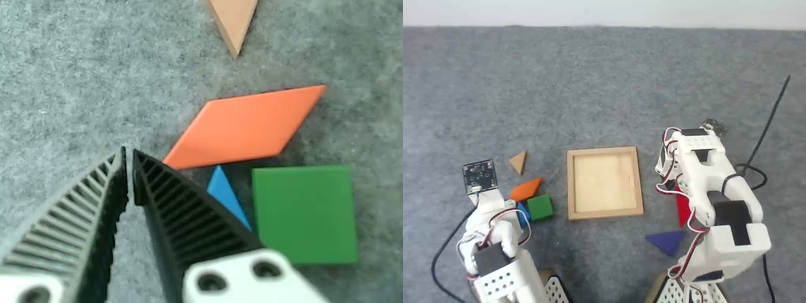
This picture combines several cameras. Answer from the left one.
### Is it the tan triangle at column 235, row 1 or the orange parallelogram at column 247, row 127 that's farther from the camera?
tan triangle

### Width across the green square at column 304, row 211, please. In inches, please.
1.4

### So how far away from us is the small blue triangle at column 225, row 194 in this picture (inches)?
5.3

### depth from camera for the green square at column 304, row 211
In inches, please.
5.3

